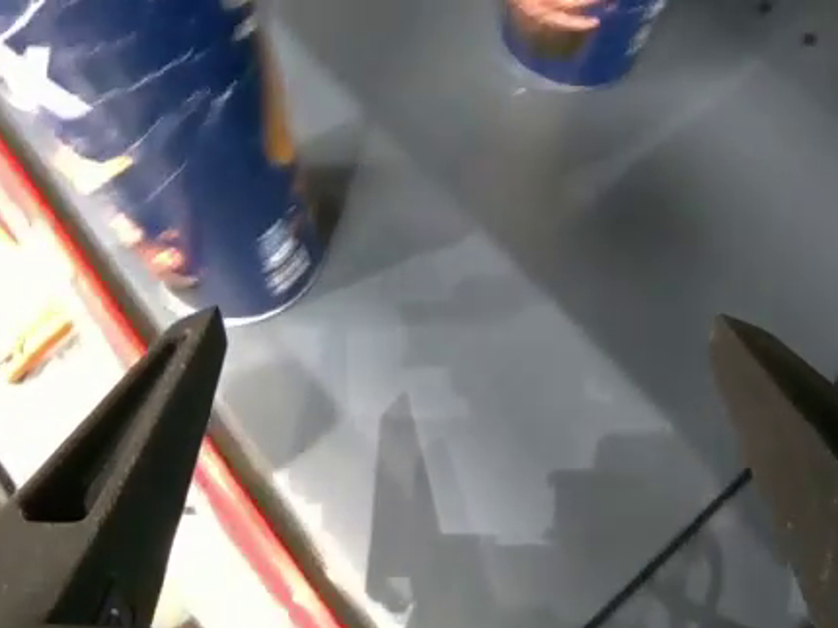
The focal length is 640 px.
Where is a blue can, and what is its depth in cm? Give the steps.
Location: (573, 39)
Edge pixels: (507, 43), (644, 43)
Size in the image = 644 - 507 = 137 px
Physical size ≈ 5.8 cm
Depth = focal length · physical size / size in the image = 640 · 5.8 / 137 = 27.1 cm
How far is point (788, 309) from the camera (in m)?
0.251
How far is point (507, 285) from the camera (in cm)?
25.4
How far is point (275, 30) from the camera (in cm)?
30.8
